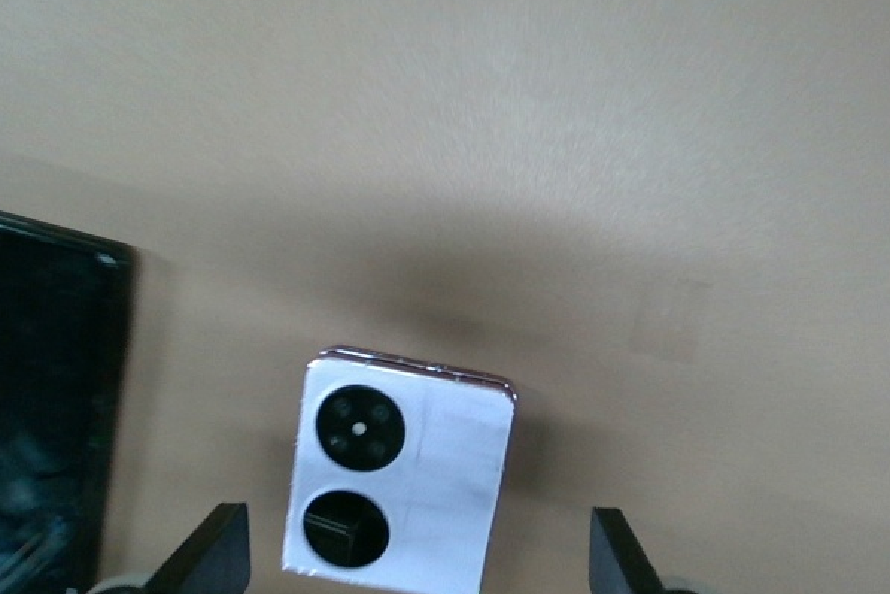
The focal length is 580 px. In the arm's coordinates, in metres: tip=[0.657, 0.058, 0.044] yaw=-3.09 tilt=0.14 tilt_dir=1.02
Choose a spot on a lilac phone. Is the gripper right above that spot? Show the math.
Lilac phone: at (398, 479)
Spot straight below the gripper: (434, 464)
Gap right in the image ≈ -0.012 m
Gap up in the image ≈ -0.005 m
Image right, in the arm's axes = (cos(yaw), sin(yaw)) = (cos(-3.09), sin(-3.09)) = (-0.999, -0.052)
Image up, in the arm's axes = (-sin(yaw), cos(yaw)) = (0.052, -0.999)
Move = gap right × image right + gap up × image up = -0.012 × (-0.999, -0.052) + (-0.005) × (0.052, -0.999) = (0.012, 0.006) m
Target = tip + move = (0.657, 0.058) + (0.012, 0.006) = (0.669, 0.064) m
Length of the move = √(0.012² + 0.006²) = 0.013 m
Lined up (within 0.02 m)? 0.013 < 0.02, so yes
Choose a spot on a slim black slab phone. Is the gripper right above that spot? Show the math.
Slim black slab phone: at (45, 429)
Spot straight below the gripper: (434, 464)
Gap right in the image ≈ -0.150 m
Gap up in the image ≈ 0.006 m
Image right, in the arm's axes = (cos(yaw), sin(yaw)) = (cos(-3.09), sin(-3.09)) = (-0.999, -0.052)
Image up, in the arm's axes = (-sin(yaw), cos(yaw)) = (0.052, -0.999)
Move = gap right × image right + gap up × image up = -0.150 × (-0.999, -0.052) + 0.006 × (0.052, -0.999) = (0.150, 0.002) m
Target = tip + move = (0.657, 0.058) + (0.150, 0.002) = (0.807, 0.060) m
Length of the move = √(0.150² + 0.002²) = 0.150 m
Lined up (within 0.02 m)? 0.150 ≥ 0.02, so no
